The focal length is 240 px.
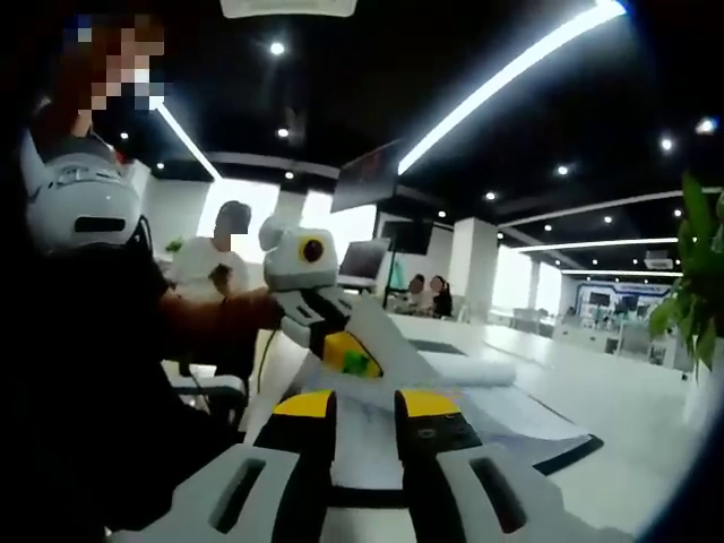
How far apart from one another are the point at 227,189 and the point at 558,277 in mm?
8340

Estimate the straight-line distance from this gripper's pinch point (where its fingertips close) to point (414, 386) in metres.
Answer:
0.053

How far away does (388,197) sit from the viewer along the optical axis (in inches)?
42.84

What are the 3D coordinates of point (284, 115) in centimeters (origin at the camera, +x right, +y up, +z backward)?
(-108.8, 223.8, -256.2)

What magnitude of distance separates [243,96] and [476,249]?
470.9 centimetres

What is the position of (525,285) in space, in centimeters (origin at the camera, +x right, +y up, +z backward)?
(384.6, -10.3, -486.3)

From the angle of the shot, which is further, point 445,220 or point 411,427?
point 445,220

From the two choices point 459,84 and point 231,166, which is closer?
point 459,84

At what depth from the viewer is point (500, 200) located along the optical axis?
3.728 m

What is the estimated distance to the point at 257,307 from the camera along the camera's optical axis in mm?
309

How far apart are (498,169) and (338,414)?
3.801 meters

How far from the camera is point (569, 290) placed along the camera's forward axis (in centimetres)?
477.9

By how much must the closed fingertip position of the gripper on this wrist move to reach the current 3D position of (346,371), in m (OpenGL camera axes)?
(-0.025, -0.012, -0.044)

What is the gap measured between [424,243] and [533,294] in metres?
4.526

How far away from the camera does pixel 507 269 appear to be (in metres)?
4.827

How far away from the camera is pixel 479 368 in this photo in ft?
1.041

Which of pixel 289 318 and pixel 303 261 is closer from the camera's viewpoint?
pixel 289 318

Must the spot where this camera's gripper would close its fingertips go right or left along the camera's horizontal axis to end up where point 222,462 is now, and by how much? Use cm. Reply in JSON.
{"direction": "left", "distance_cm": 5.2}

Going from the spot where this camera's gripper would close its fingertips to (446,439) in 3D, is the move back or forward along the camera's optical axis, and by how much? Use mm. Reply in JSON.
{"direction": "back", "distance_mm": 63}

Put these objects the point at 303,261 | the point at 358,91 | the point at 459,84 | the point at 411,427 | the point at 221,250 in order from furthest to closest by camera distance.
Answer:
the point at 358,91
the point at 459,84
the point at 221,250
the point at 303,261
the point at 411,427

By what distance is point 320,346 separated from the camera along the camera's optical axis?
0.188 m

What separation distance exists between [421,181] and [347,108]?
1.983m

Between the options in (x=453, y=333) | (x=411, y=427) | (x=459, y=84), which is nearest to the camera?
(x=411, y=427)

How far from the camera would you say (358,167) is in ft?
4.366

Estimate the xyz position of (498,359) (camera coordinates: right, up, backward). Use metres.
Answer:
(0.307, -0.180, -0.475)

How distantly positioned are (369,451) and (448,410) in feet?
0.326

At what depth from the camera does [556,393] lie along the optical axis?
0.258 m
